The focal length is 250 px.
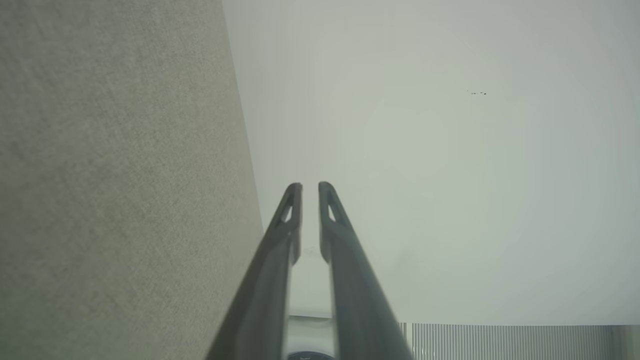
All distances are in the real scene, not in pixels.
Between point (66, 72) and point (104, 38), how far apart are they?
33 millimetres

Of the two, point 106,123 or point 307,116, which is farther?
point 307,116

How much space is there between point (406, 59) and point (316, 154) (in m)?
0.317

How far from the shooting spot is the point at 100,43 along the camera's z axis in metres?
0.130

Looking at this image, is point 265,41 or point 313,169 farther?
point 313,169

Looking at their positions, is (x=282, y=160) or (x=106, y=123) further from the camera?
(x=282, y=160)

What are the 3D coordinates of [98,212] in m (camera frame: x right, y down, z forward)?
(-0.128, 0.023, 0.136)

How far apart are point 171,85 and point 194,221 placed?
0.400 feet

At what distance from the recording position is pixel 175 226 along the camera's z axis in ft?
0.666

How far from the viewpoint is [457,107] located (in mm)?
582

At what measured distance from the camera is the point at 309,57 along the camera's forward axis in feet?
1.772

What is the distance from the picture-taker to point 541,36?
47.7 cm

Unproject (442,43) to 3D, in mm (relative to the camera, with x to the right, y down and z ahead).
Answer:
(262, -275, 512)

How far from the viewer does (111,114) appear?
0.463 ft

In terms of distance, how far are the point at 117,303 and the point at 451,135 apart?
687mm

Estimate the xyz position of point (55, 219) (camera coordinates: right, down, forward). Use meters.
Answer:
(-0.130, 0.023, 0.113)

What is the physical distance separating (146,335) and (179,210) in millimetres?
96

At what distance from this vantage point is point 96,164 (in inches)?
5.24

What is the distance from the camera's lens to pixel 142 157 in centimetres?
16.6

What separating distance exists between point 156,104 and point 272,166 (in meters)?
0.531

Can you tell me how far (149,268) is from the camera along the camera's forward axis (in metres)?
0.176
